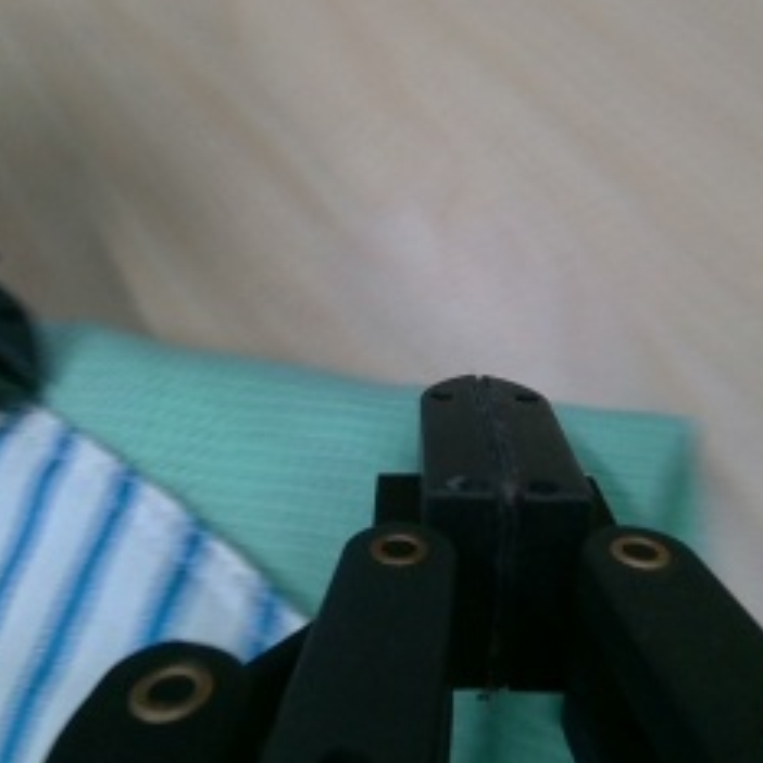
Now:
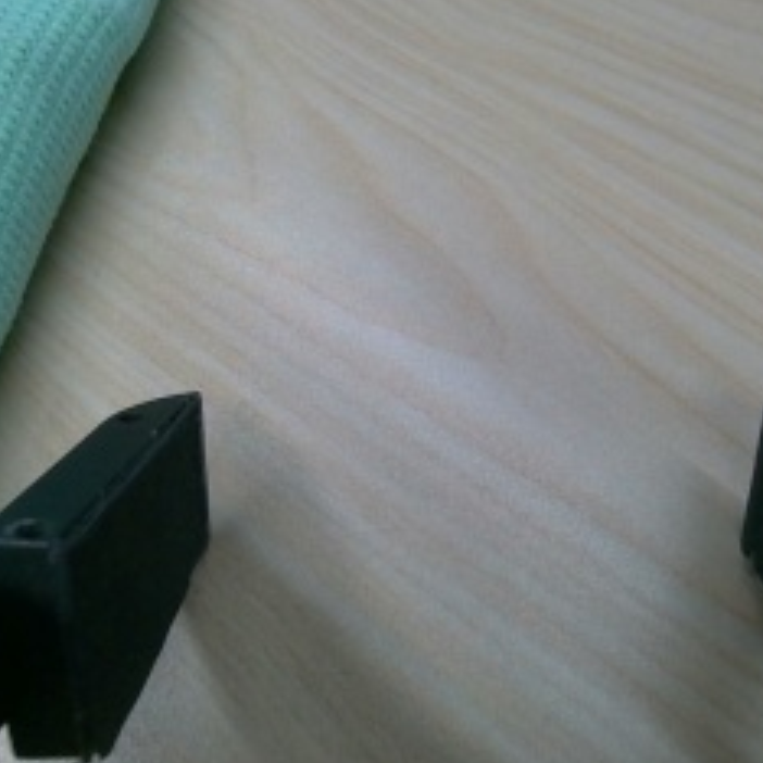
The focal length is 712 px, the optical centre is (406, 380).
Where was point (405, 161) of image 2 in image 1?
[735, 400]
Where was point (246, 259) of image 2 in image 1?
hidden
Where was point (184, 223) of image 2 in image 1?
hidden
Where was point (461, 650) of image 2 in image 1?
out of view
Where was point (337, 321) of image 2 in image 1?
hidden
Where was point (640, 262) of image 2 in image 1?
out of view
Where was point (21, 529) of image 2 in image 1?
on the gripper
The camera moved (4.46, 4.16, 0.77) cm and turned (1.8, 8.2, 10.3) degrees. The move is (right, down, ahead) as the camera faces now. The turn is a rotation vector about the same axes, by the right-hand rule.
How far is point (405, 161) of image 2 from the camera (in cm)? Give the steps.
In image 1: (735, 400)
Lens distortion: small
Without the rotation = (735, 400) rotated by (-1.8, -8.2, -10.3) degrees = (619, 373)
Parallax in x = 619 - 405 = 214 px
Pixels from centre = 619 - 406 = 213 px
Depth = (focal length * move right - pixels from centre * move ahead) / parallax = (712 * 4.46 - 213 * 0.77) / 214 = (3175.52 - 164.01) / 214 = 3011.51 / 214 = 14.1 cm
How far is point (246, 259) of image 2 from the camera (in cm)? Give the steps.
In image 1: hidden, so can't triangulate
Depth ≈ 12.8 cm
